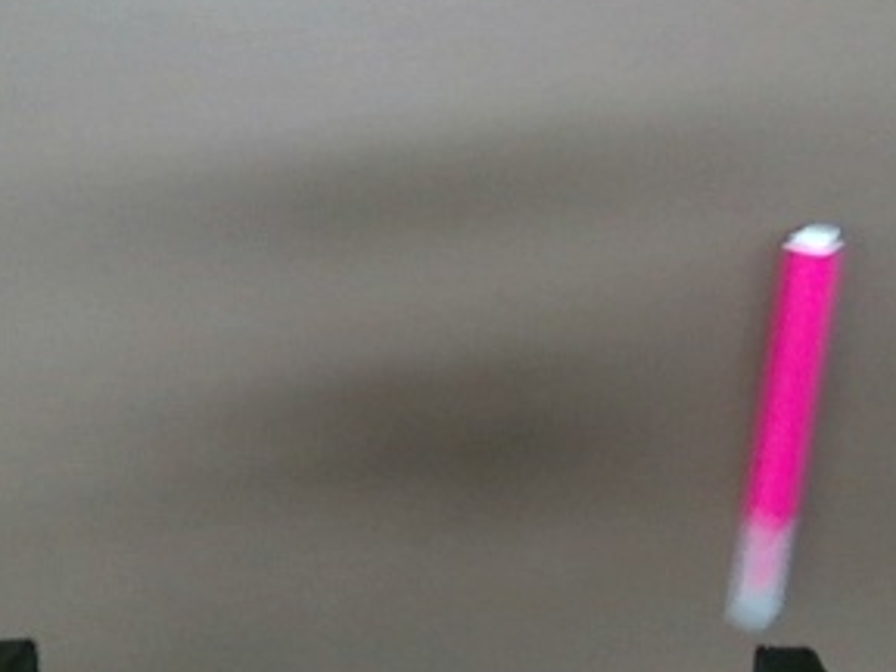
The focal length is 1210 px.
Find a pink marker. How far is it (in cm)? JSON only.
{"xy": [801, 318], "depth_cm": 38.1}
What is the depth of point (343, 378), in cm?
38.2
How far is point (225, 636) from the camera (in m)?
0.395
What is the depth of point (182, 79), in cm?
36.1
